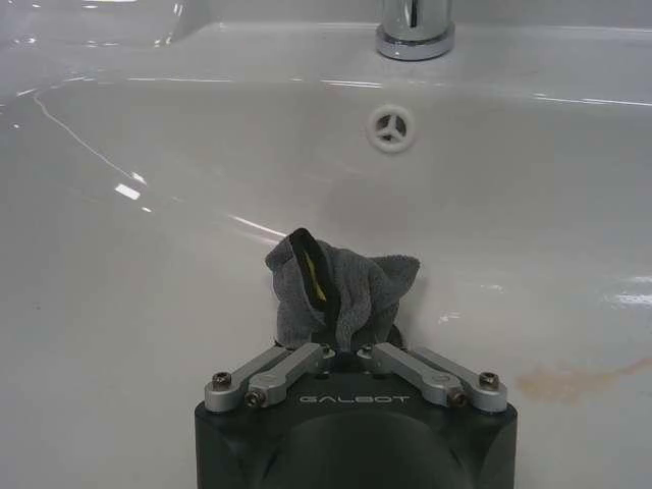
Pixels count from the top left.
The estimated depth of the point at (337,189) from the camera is 269 mm.
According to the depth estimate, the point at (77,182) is 285 mm from the camera.
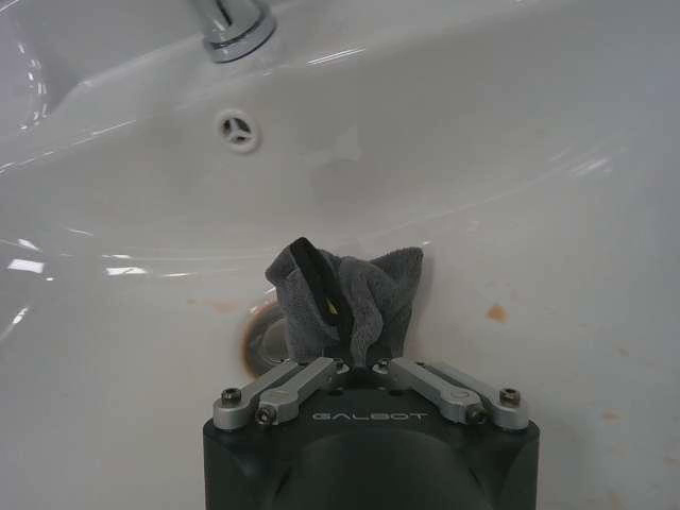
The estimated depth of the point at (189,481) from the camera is 242 mm.
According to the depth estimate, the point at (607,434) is 176 mm from the camera.
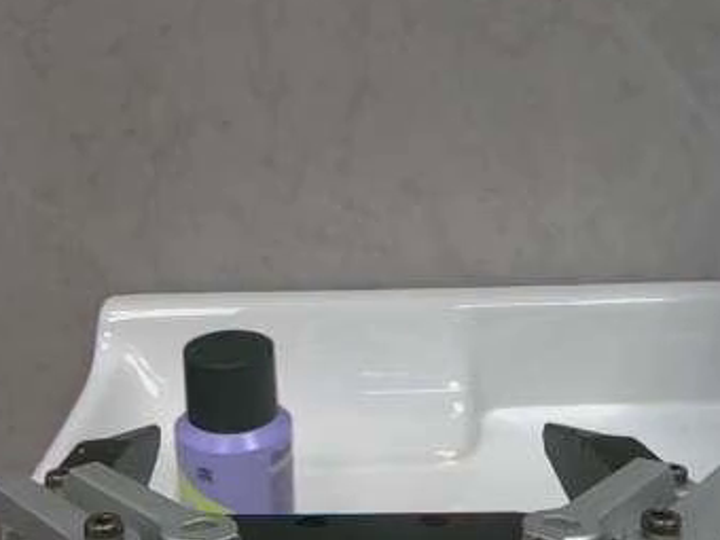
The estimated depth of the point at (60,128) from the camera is 465 mm.
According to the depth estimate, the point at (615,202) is 493 mm from the camera.
